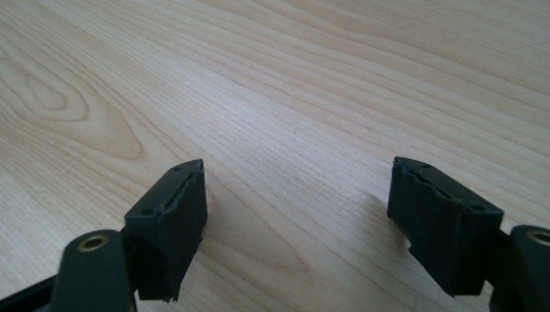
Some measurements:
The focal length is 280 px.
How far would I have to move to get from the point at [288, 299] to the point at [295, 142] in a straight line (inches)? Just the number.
2.4

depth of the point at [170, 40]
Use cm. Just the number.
15.6

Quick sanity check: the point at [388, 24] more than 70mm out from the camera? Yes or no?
yes

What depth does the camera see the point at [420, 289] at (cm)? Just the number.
9.4

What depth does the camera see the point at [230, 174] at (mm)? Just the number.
115

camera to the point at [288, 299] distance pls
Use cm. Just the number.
9.2

